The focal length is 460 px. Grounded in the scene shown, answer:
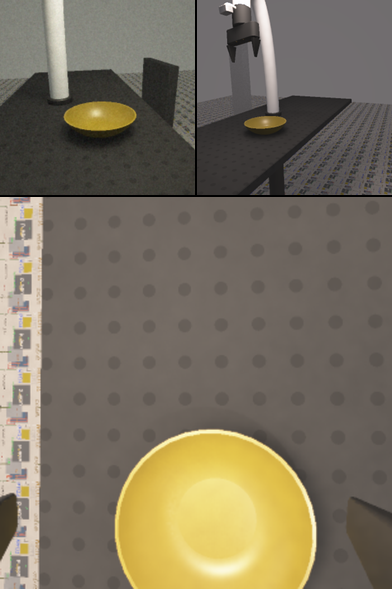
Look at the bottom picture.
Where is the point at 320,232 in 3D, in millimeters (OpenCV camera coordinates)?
(120, -153, 435)

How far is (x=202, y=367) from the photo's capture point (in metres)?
0.454

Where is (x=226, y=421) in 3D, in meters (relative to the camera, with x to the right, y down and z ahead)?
(0.030, 0.027, 0.452)

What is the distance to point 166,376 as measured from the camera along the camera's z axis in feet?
1.505

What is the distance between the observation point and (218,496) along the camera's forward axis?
17.75 inches

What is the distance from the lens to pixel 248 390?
448mm

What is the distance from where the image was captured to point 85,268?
1.532ft

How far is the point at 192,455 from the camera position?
1.447ft

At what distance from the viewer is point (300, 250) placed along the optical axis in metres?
0.438

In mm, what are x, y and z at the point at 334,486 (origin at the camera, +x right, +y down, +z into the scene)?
(129, 87, 440)

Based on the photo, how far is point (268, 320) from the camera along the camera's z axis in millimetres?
444

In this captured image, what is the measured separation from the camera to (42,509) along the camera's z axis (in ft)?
1.571
